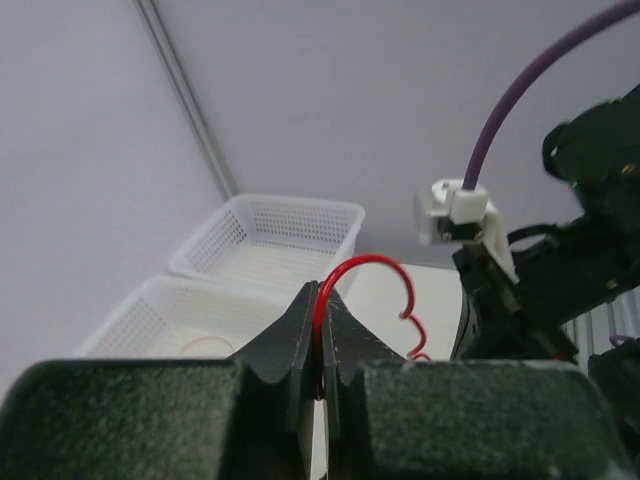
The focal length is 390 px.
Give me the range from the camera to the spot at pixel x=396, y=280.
Close to 75.7 cm.
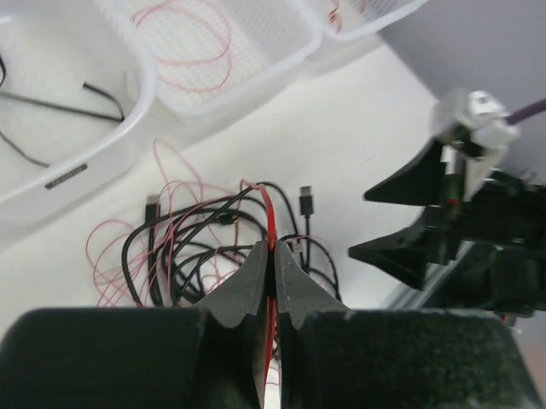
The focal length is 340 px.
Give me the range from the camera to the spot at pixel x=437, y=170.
Close to 33.8 cm.
